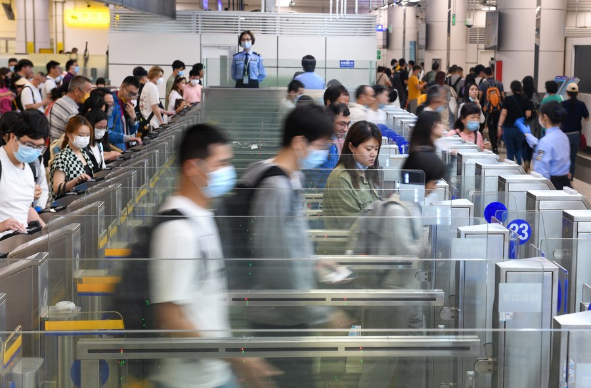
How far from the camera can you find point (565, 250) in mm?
6894

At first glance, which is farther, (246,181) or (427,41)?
(427,41)

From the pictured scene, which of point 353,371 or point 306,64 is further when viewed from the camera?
point 306,64

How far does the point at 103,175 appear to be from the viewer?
10312mm

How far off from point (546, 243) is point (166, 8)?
87.7 feet

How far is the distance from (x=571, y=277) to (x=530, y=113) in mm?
16392

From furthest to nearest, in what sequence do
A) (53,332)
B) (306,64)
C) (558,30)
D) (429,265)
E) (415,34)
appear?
(415,34) > (558,30) > (306,64) > (429,265) > (53,332)

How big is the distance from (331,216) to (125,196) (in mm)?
1737

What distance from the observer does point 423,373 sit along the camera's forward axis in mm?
4718

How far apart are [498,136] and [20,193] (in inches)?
682

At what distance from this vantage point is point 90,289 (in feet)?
18.9

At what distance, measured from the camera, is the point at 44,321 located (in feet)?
18.5

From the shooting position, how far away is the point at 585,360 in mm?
4141

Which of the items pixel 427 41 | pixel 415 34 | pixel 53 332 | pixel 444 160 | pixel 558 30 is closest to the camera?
pixel 53 332

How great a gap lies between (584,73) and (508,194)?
20.4 m

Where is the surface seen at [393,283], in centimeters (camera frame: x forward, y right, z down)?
(588, 38, 34)

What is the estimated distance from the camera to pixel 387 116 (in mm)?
18784

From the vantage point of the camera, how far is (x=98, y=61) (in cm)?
4785

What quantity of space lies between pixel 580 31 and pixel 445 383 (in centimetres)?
2974

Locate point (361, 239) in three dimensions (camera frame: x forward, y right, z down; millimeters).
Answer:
(6649, 287, 198)

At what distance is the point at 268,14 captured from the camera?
36603 millimetres

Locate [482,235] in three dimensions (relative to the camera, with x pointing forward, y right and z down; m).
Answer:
(6.80, 0.83, 0.19)

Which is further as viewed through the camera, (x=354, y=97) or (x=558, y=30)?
(x=558, y=30)
